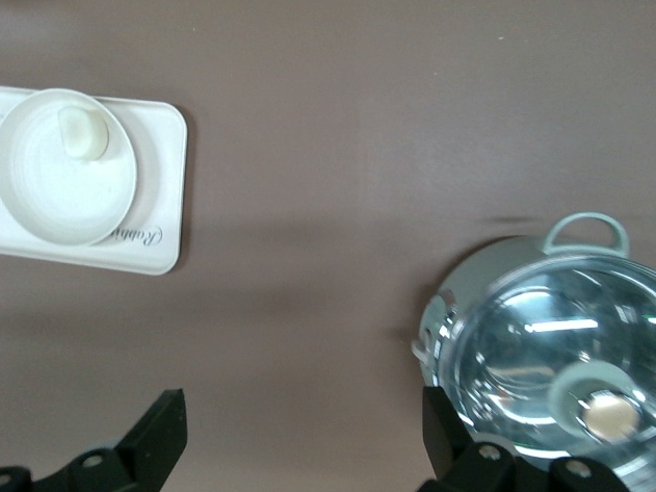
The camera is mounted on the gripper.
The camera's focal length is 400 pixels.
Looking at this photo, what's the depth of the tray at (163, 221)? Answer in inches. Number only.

20.7

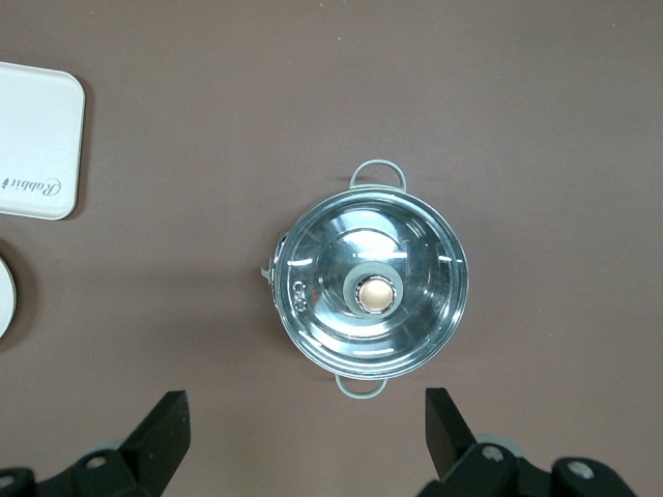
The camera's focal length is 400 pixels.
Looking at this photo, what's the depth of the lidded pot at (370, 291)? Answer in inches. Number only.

17.5

